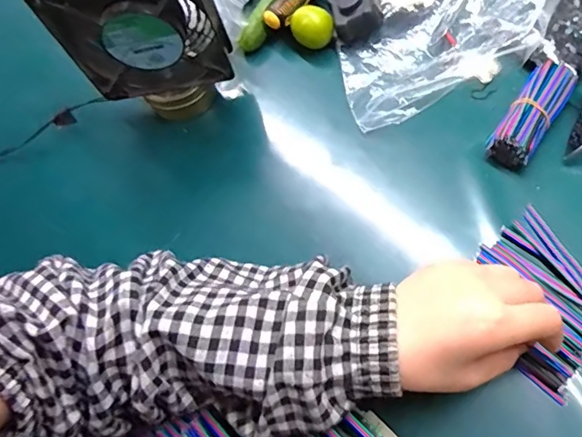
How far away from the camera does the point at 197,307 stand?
0.310m

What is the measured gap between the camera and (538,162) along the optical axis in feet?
1.333

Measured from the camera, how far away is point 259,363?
29.5 cm

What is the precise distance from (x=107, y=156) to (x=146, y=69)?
0.097 m

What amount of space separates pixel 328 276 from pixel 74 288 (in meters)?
0.148

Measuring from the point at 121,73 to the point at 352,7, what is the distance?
8.82 inches

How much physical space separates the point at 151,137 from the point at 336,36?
212 mm

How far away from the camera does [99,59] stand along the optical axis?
1.477 feet

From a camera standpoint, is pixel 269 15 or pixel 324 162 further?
pixel 269 15

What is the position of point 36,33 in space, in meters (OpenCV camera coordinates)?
(-0.270, -0.206, 0.587)

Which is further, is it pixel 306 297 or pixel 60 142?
pixel 60 142

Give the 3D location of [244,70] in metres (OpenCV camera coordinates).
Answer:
(-0.046, -0.162, 0.539)

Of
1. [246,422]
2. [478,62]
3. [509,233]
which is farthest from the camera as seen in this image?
[478,62]

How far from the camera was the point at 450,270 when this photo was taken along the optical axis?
0.304m

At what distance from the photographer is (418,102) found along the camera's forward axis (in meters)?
0.452

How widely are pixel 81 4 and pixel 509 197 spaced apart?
1.231 ft

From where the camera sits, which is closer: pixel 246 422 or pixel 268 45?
pixel 246 422

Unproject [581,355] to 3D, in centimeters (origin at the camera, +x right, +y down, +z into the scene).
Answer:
(20.5, 9.7, 31.8)

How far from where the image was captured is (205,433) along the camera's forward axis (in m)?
0.342

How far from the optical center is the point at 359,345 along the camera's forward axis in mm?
285

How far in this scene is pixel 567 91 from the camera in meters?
0.393

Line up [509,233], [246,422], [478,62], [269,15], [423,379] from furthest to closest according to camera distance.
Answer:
[269,15], [478,62], [509,233], [246,422], [423,379]

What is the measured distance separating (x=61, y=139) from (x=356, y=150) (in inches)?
11.13
